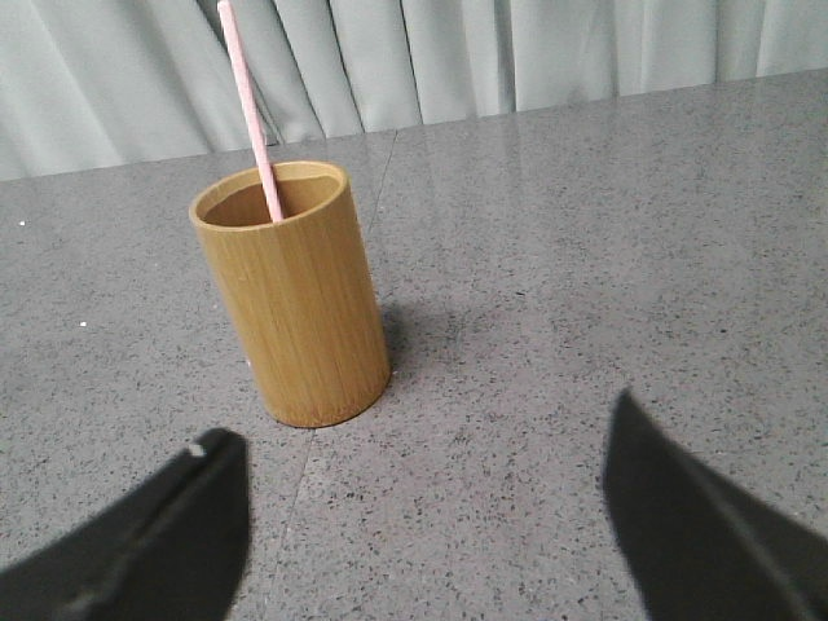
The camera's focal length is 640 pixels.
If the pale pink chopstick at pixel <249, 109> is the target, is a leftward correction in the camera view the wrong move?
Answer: no
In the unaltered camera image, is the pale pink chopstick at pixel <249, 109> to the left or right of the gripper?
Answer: left
